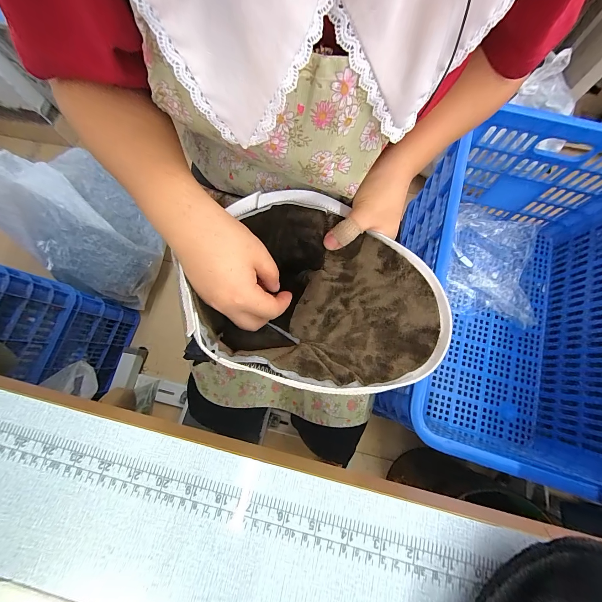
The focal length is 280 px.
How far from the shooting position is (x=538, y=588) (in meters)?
0.181

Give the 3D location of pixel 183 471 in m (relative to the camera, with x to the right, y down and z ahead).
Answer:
(-0.096, 0.140, 0.226)

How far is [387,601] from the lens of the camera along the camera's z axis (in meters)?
0.205

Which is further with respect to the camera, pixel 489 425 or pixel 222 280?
pixel 489 425

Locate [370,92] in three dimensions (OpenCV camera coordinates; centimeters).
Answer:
(4.9, -14.7, 19.4)

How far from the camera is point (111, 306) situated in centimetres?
87.9

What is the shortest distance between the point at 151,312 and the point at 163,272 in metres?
0.158

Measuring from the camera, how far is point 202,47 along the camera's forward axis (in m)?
0.165

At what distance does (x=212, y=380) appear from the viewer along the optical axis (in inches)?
17.98

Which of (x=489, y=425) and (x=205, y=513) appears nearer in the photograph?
(x=205, y=513)

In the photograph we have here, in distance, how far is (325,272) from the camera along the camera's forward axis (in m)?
0.287

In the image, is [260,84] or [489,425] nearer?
[260,84]

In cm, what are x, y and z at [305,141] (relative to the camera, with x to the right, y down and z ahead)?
(0.3, -12.4, 21.5)

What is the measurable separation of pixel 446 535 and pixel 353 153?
0.317 meters

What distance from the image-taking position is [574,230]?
66.1 cm

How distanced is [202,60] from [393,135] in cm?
14.8

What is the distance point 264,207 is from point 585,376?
71.3 centimetres

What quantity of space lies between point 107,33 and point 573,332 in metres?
0.858

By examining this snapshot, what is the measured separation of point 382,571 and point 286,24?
1.204 ft

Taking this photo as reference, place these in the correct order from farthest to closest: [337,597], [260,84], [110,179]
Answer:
[110,179], [337,597], [260,84]

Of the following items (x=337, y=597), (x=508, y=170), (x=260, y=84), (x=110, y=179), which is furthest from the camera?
(x=110, y=179)

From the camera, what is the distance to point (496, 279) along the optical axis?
698 millimetres

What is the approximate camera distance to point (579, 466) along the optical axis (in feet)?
1.678
